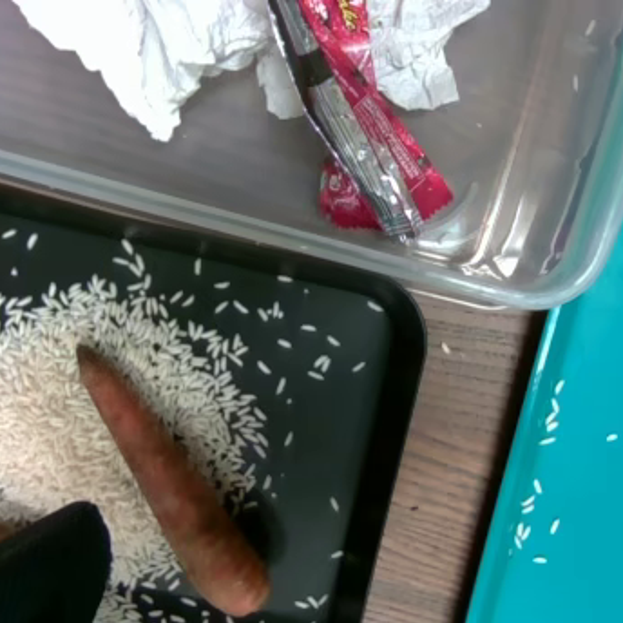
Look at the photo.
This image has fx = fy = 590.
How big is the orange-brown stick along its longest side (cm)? 12.5 cm.
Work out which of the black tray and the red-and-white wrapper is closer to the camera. The red-and-white wrapper.
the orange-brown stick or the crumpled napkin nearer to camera The crumpled napkin.
